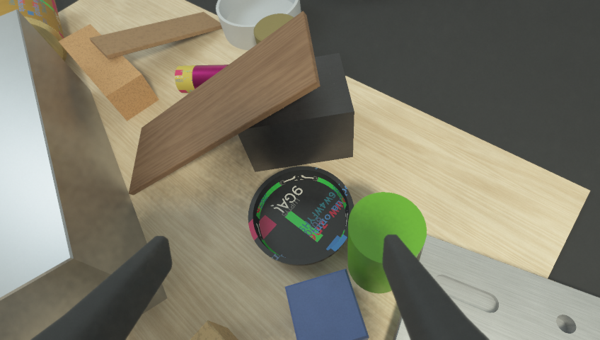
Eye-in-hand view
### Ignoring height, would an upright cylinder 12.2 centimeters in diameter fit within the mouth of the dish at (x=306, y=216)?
No.

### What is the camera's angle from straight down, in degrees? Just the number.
32

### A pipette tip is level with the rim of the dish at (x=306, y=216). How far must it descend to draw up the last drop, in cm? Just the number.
1.0

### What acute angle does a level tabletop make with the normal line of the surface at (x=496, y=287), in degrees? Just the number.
90

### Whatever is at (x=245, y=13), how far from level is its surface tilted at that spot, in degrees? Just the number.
0

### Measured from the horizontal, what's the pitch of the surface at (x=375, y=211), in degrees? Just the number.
0

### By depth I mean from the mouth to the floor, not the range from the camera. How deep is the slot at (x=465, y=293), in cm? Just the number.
0.4

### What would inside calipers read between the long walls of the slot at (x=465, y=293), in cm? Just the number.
1.1

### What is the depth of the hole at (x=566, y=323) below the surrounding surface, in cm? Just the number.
0.9

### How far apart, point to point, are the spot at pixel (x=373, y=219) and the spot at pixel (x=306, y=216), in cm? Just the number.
8.1

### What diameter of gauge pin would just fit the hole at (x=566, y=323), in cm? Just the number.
0.9

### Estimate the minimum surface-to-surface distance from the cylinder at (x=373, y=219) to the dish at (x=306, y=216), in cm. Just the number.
0.4

